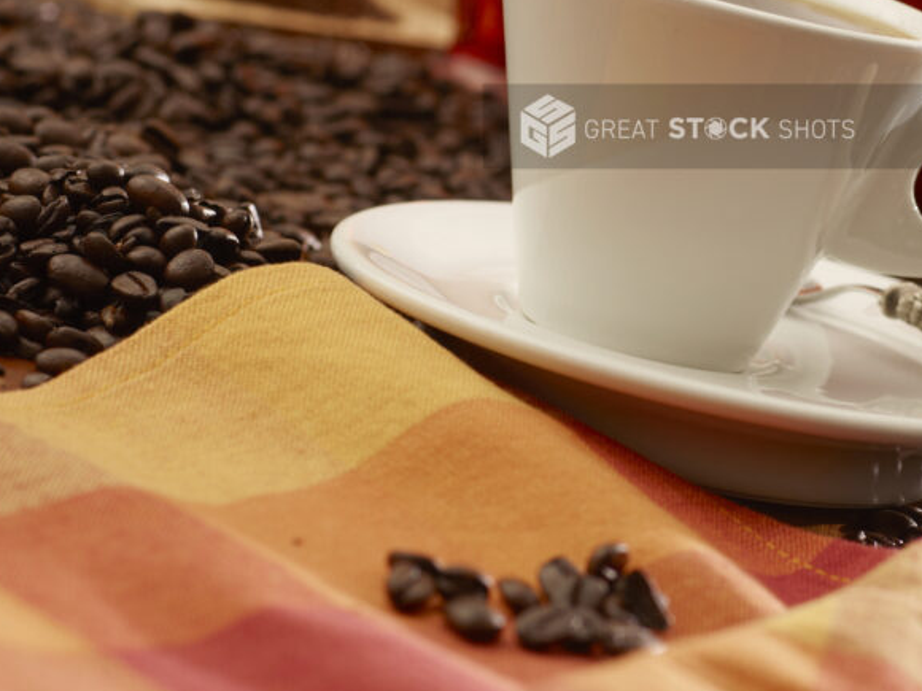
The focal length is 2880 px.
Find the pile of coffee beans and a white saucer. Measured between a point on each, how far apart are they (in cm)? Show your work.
Pile of coffee beans: at (539, 609), depth ~ 47.5 cm
White saucer: at (720, 424), depth ~ 52.6 cm
Difference in the image plane ~ 3.9 cm
Depth difference = 52.6 - 47.5 = 5.1 cm
Total distance = sqrt(difference in the image plane**2 + depth difference**2) = sqrt(3.9**2 + 5.1**2) = 6.4 cm
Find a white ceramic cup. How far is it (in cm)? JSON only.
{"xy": [727, 220], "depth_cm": 54.2}
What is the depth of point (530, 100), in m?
0.549
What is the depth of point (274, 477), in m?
0.507
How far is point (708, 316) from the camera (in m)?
0.550
